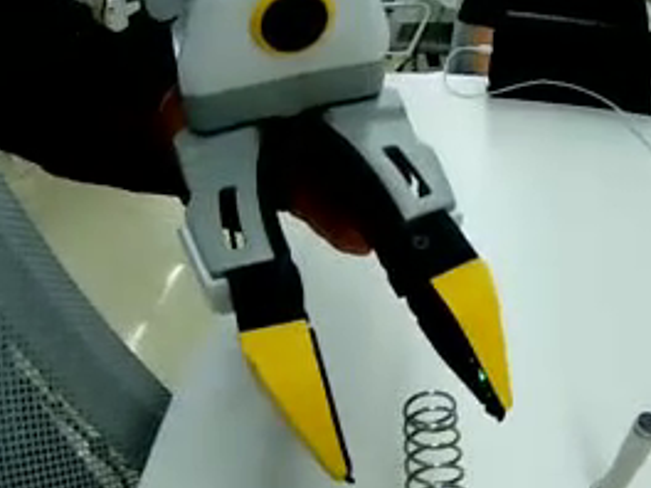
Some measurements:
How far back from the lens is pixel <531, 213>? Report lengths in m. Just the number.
0.389
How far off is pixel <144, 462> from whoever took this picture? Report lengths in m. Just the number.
0.260
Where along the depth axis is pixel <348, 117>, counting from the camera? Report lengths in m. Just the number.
0.192
